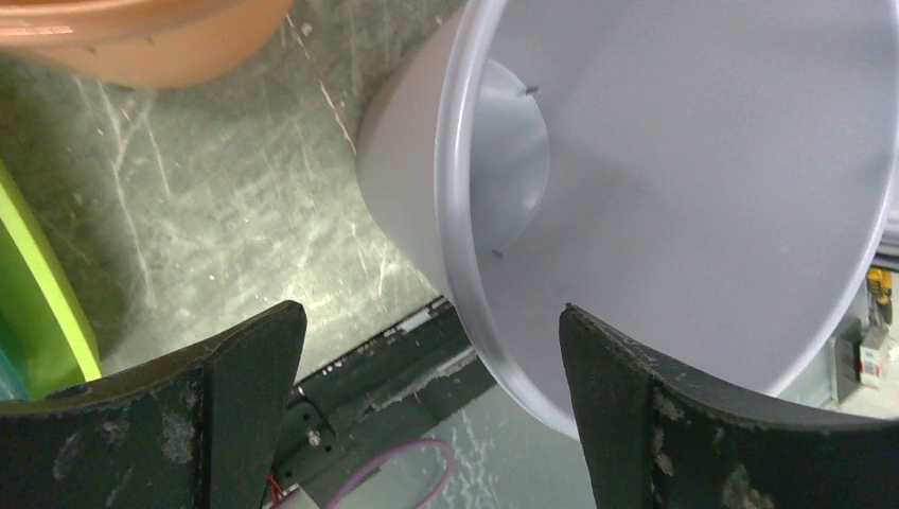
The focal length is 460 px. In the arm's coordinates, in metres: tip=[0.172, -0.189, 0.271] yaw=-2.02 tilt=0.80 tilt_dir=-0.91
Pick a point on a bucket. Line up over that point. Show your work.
Bucket: at (626, 161)
Spot straight below the gripper: (312, 223)
Gap right in the picture: about 0.213 m
Gap up in the picture: about 0.054 m
Picture right, in the arm's axes = (cos(yaw), sin(yaw)) = (cos(-2.02), sin(-2.02)) = (-0.434, -0.901)
Picture up, in the arm's axes = (-sin(yaw), cos(yaw)) = (0.901, -0.434)
Move = gap right * picture right + gap up * picture up = 0.213 * (-0.434, -0.901) + 0.054 * (0.901, -0.434) = (-0.044, -0.215) m
New position = tip + move = (0.172, -0.189) + (-0.044, -0.215) = (0.128, -0.404) m
Length of the move = sqrt((-0.044)^2 + (-0.215)^2) = 0.219 m
Lined up before the move (within 0.02 m)? 0.219 >= 0.02, so no
